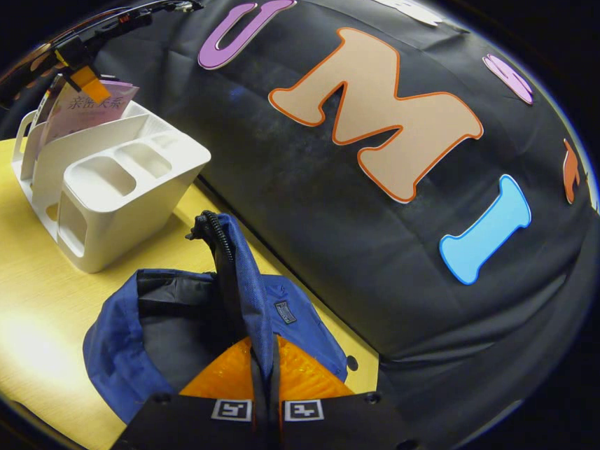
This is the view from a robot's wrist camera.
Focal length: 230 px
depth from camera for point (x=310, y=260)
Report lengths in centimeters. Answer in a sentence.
Along the camera's viewing axis, point (x=310, y=260) is 54.7 cm out.
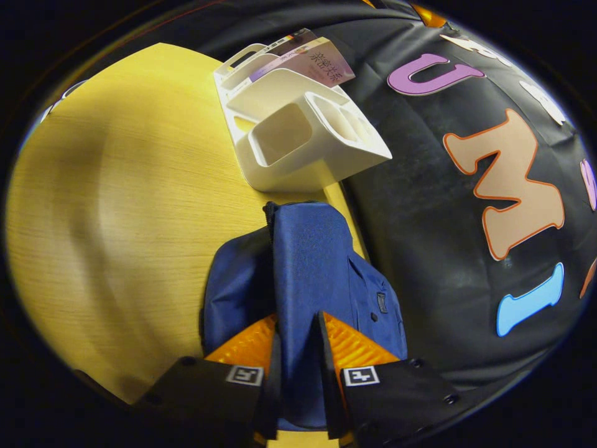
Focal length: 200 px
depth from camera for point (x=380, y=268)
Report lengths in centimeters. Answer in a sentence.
Along the camera's viewing axis, point (x=380, y=268) is 52.9 cm out.
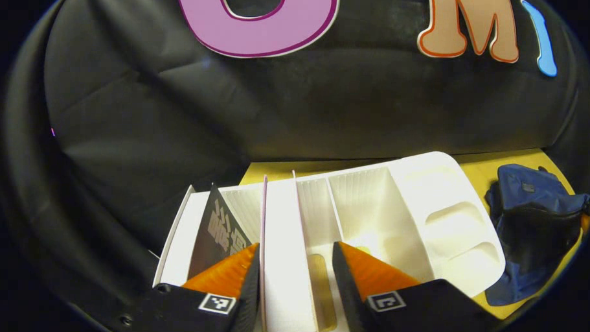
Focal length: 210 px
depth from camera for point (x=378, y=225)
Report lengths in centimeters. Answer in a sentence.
Along the camera's viewing axis, point (x=378, y=225) is 29.6 cm out.
